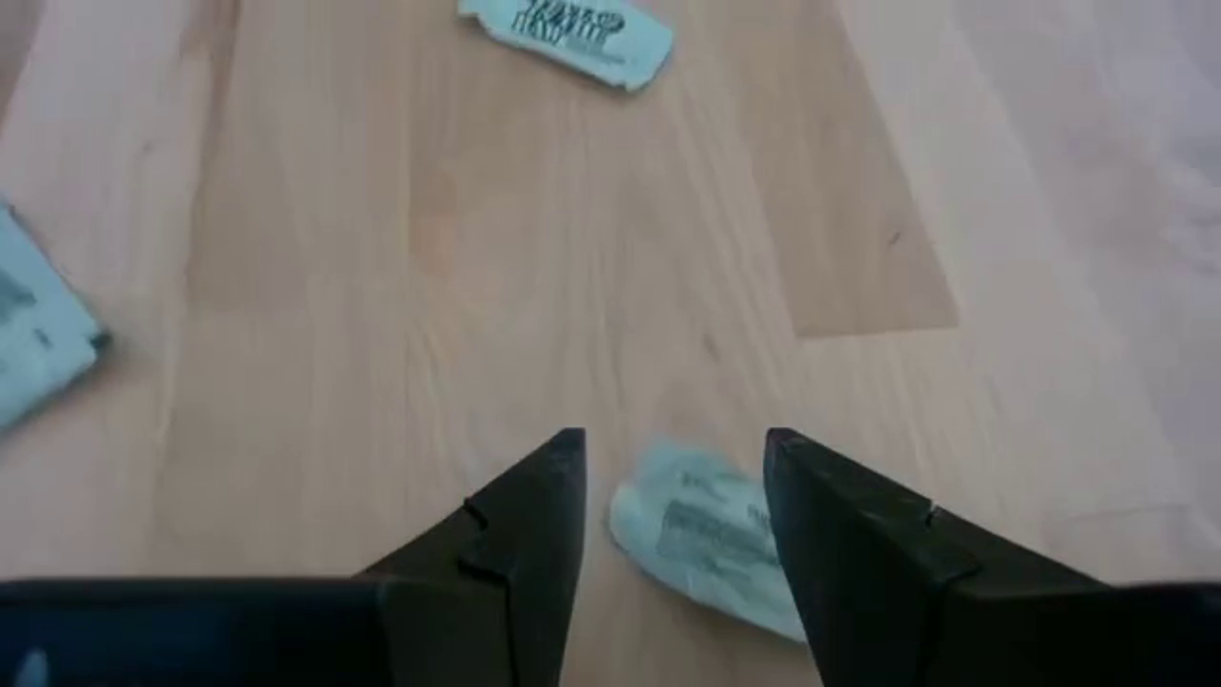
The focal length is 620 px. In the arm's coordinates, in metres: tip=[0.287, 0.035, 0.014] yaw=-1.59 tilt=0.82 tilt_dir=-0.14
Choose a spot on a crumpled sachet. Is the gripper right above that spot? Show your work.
Crumpled sachet: at (710, 535)
Spot straight below the gripper: (647, 490)
Gap right in the picture ≈ 0.013 m
Gap up in the picture ≈ -0.009 m
Picture right, in the arm's axes = (cos(yaw), sin(yaw)) = (cos(-1.59), sin(-1.59)) = (-0.019, -1.000)
Picture up, in the arm's axes = (-sin(yaw), cos(yaw)) = (1.000, -0.019)
Move = gap right × picture right + gap up × picture up = 0.013 × (-0.019, -1.000) + (-0.009) × (1.000, -0.019) = (-0.009, -0.013) m
Goal = tip + move = (0.287, 0.035) + (-0.009, -0.013) = (0.278, 0.022) m
Length of the move = √((-0.009)² + (-0.013)²) = 0.016 m
Lined up (within 0.02 m)? 0.016 < 0.02, so yes
